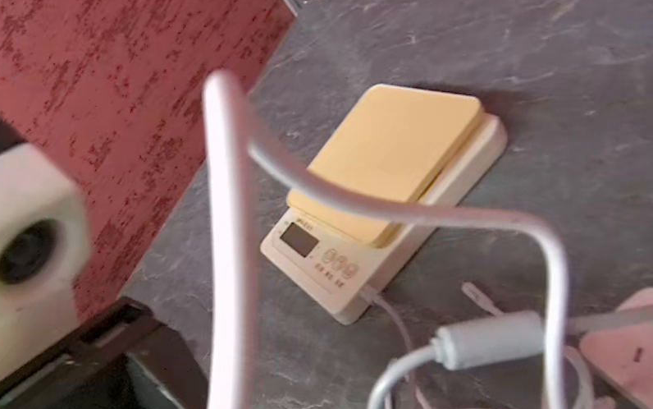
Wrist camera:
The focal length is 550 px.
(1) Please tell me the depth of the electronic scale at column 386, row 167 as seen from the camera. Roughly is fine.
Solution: 47 centimetres
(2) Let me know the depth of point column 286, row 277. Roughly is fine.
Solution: 51 centimetres
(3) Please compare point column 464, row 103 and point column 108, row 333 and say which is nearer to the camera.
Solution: point column 108, row 333
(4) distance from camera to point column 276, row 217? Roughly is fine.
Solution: 57 centimetres
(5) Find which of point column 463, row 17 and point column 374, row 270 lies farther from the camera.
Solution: point column 463, row 17
